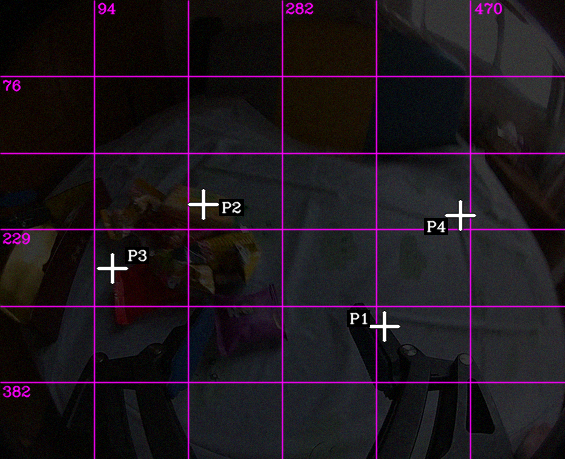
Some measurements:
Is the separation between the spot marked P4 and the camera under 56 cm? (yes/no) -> Yes
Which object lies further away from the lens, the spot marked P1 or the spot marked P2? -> The spot marked P2
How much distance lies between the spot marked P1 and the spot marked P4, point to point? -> 27.4 cm
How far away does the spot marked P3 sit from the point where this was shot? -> 21.7 cm
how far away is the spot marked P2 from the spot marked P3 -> 14.9 cm
